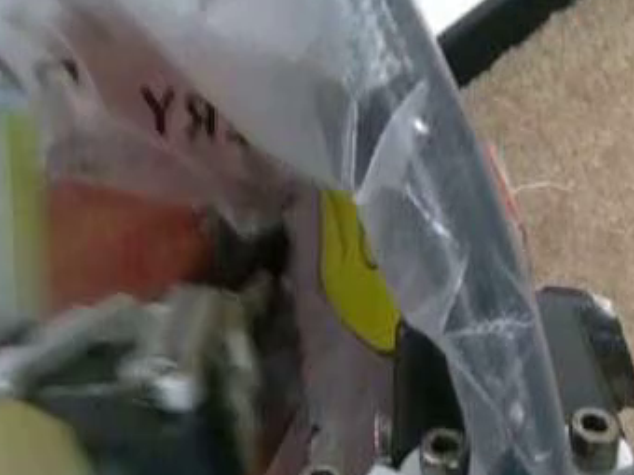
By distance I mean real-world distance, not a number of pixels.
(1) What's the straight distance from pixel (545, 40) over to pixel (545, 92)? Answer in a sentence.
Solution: The estimated distance from pixel (545, 92) to pixel (545, 40) is 4.0 cm.
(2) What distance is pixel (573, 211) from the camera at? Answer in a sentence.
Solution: From where the picture was taken, pixel (573, 211) is about 42.4 cm away.
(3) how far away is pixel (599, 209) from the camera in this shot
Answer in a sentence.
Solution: The camera is separated from pixel (599, 209) by 41.4 cm.
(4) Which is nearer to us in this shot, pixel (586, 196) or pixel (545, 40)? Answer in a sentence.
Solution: In the depth comparison of pixel (586, 196) and pixel (545, 40), the closer one is pixel (586, 196).
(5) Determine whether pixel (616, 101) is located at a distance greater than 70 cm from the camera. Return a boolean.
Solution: False
